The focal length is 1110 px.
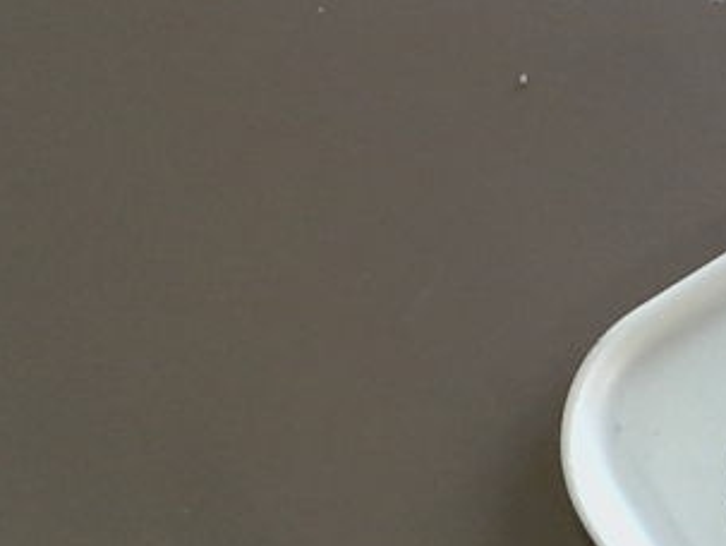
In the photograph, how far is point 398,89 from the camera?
0.27 m

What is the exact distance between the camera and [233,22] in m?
0.28

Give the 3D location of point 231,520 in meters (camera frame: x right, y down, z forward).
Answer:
(-0.033, 0.062, 0.276)

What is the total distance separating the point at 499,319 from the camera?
26.2cm

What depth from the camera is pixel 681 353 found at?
25.0cm

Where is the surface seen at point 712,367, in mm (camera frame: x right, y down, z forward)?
(79, 21, 248)

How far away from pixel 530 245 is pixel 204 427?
0.09 meters

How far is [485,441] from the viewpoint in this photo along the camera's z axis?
0.26 m

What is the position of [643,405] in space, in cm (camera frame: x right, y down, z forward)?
(6.4, 3.1, 25.1)

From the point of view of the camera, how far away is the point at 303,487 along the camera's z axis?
27.2cm

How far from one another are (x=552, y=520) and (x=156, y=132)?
13.6 centimetres

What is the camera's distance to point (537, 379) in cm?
25.9

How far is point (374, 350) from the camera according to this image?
26.8 cm

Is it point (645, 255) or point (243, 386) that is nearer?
point (645, 255)

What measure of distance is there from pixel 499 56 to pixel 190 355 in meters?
0.11

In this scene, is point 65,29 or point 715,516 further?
point 65,29

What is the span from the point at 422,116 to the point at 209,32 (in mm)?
58

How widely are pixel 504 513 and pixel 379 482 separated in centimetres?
3.1

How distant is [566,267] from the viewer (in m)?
0.26

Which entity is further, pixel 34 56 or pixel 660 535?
pixel 34 56

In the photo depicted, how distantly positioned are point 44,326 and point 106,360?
1.9 cm
